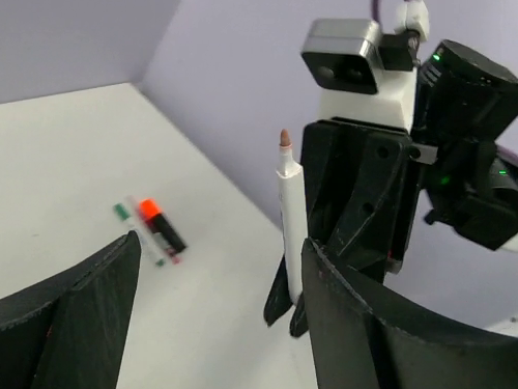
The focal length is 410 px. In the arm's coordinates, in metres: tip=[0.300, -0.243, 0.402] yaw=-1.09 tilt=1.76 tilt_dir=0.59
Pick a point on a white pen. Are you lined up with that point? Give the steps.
White pen: pixel (290, 171)
Spot straight below the gripper: below the image
Gap right in the image ≈ 0.021 m
Gap up in the image ≈ 0.040 m
Image right, in the arm's axes = (cos(yaw), sin(yaw)) = (cos(-1.09), sin(-1.09)) = (0.462, -0.887)
Image up, in the arm's axes = (-sin(yaw), cos(yaw)) = (0.887, 0.462)
Move = gap right × image right + gap up × image up = 0.021 × (0.462, -0.887) + 0.040 × (0.887, 0.462) = (0.045, 0.000) m
New position = tip + move = (0.300, -0.243) + (0.045, 0.000) = (0.345, -0.243) m
Length of the move = √(0.045² + 0.000²) = 0.045 m
Lined up (within 0.02 m)? 0.045 ≥ 0.02, so no
